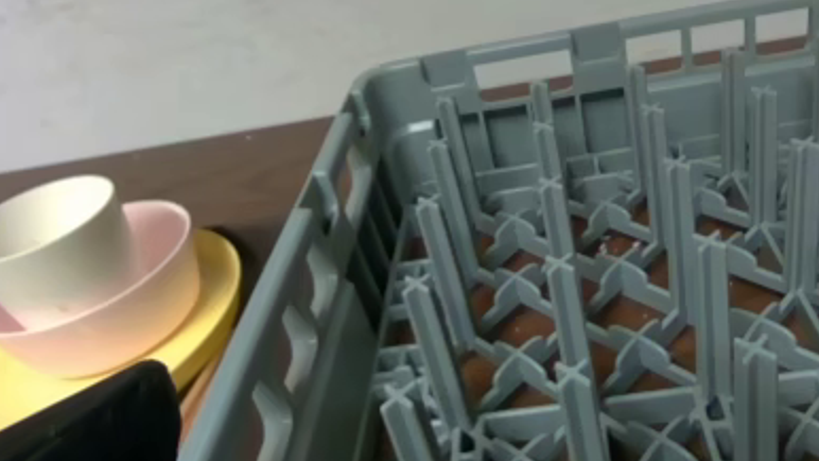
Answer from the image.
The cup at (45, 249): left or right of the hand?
Left, as far as I can tell.
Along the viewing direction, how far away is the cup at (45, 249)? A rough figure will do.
Its depth is about 32cm.
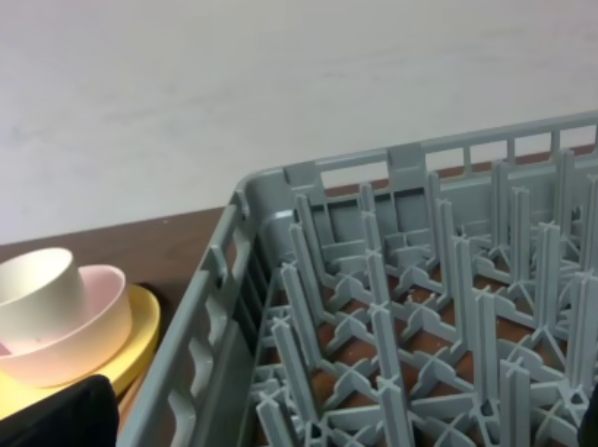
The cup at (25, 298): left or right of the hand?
Left, as far as I can tell.
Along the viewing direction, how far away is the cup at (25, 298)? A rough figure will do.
Its depth is about 32cm.
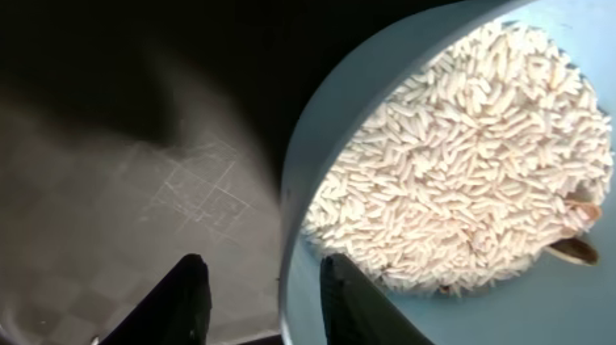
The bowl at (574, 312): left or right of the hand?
Right, as far as I can tell.
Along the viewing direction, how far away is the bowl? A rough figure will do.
Its depth is about 13cm.
